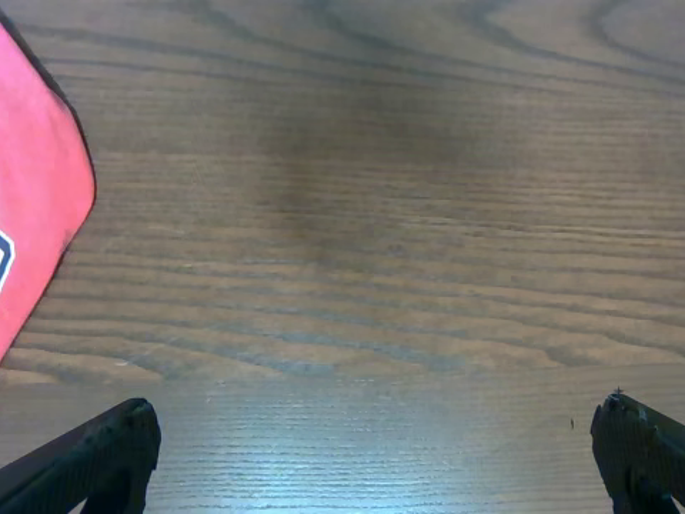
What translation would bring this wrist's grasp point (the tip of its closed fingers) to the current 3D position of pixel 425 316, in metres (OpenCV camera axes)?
(0.048, 0.004, 0.200)

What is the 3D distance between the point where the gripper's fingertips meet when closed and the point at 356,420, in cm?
20.1

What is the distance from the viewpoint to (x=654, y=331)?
296 mm

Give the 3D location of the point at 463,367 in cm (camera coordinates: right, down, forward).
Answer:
(7.7, 7.1, 29.1)

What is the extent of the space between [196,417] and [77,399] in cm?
7.0

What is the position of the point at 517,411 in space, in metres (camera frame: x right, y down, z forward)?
(0.112, 0.099, 0.287)

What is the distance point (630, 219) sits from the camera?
1.010ft

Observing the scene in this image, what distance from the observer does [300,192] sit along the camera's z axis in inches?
12.05

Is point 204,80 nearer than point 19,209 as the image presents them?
No

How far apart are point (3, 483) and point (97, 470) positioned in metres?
0.016

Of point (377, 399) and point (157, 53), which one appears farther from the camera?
point (157, 53)

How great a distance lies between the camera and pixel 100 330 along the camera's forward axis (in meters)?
0.290

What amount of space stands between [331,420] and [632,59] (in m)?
0.335

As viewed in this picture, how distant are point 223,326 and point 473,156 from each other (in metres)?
0.198

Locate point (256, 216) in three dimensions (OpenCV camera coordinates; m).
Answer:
(-0.055, -0.026, 0.303)

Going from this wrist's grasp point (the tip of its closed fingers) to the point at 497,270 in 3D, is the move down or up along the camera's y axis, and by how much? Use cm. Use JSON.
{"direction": "up", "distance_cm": 2.5}

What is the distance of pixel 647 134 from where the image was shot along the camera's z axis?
1.042 ft

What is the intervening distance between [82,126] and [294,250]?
159 millimetres

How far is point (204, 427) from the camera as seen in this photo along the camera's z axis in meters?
0.283

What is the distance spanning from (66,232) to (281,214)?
0.129 metres

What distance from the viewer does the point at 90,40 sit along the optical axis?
319mm

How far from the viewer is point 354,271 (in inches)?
11.76

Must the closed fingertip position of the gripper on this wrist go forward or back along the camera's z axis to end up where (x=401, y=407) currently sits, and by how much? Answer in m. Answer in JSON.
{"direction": "forward", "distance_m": 0.192}

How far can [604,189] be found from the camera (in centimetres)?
31.1
